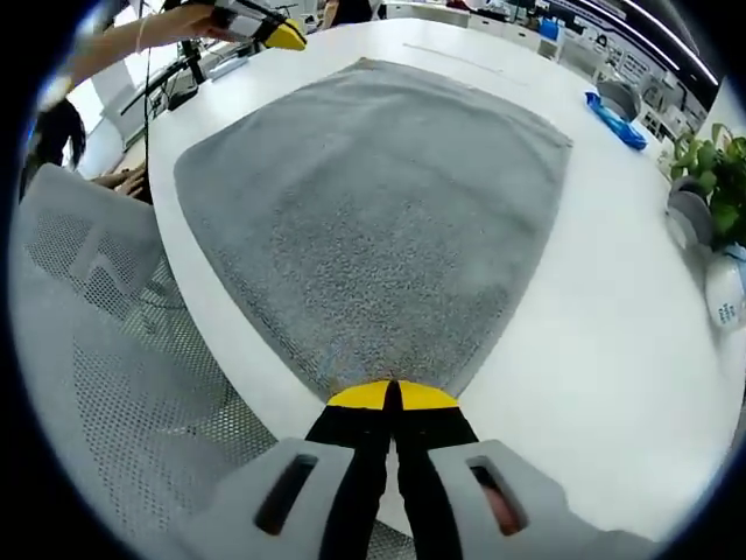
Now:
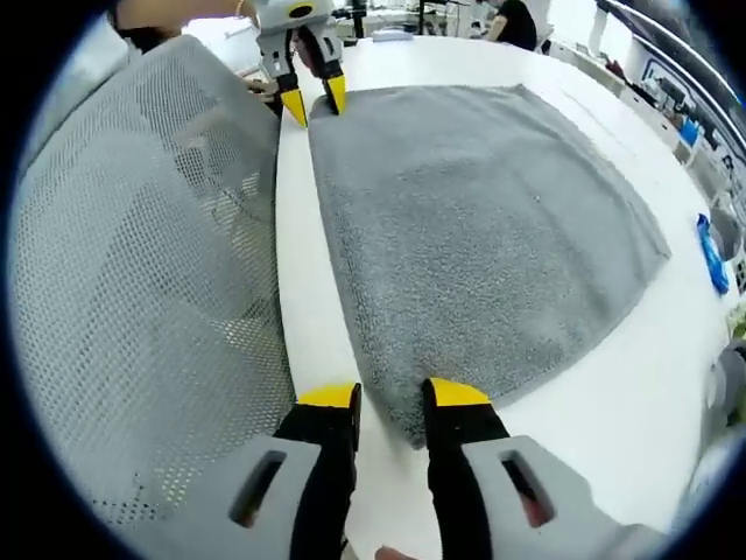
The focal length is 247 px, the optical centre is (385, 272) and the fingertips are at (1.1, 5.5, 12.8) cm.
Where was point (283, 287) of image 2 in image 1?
[226, 366]
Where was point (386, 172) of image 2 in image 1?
[260, 208]
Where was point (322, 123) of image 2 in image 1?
[188, 188]
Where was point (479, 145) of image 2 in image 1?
[339, 135]
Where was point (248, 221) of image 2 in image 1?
[179, 314]
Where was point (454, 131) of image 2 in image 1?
[310, 134]
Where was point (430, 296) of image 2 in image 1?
[351, 310]
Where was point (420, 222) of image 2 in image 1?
[308, 244]
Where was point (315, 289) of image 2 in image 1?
[251, 360]
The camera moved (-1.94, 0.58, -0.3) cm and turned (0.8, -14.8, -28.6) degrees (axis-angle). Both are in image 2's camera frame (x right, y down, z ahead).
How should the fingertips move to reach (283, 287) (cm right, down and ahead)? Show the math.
In image 1: (226, 366)
Lens distortion: too large to triangulate
Depth: about 14.8 cm
Right of the camera: about -6.5 cm
Down from the camera: about 1.0 cm
From the fingertips = (right, down, depth) - fingertips = (-6.5, 1.0, 14.8) - (1.1, 5.5, 12.8) = (-7.6, -4.5, 2.0) cm
Would the fingertips close on that exact spot? no
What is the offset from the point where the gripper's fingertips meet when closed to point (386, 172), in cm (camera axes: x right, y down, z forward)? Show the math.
In image 1: (260, 208)
Lens distortion: too large to triangulate
Depth: about 18.9 cm
Right of the camera: about 0.1 cm
Down from the camera: about -8.1 cm
From the fingertips = (right, down, depth) - fingertips = (0.1, -8.1, 18.9) - (1.1, 5.5, 12.8) = (-1.0, -13.6, 6.1) cm
Would the fingertips close on that exact spot? no
